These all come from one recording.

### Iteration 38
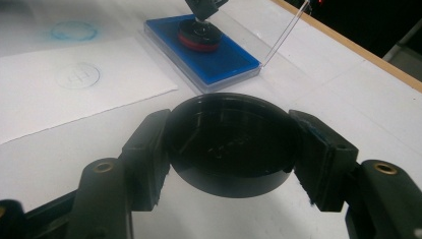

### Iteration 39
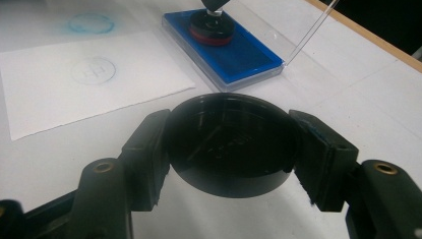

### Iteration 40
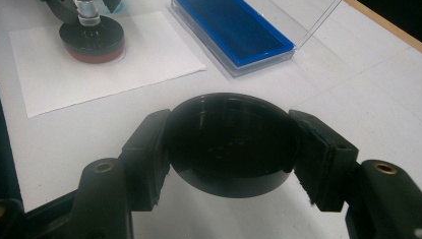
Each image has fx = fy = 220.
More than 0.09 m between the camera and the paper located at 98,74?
yes
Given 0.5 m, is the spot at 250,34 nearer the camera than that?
yes
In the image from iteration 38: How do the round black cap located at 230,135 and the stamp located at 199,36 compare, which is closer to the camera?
Should be the round black cap.
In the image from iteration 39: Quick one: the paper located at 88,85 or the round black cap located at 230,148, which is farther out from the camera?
The paper, by depth.
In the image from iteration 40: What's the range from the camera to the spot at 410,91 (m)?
Looks like 0.268 m.
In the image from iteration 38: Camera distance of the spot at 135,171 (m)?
Around 0.072 m.
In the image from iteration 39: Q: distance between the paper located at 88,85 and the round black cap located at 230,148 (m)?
About 0.162 m.
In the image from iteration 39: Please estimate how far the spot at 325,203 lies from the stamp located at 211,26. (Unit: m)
I get 0.215 m.
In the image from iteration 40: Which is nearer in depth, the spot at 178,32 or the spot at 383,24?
The spot at 178,32 is closer.
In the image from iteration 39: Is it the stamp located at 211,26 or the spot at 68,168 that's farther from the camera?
It's the stamp located at 211,26.
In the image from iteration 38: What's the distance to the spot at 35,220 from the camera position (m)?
That's 0.060 m.
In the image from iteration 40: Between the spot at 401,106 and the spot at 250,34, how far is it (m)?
Roughly 0.188 m.
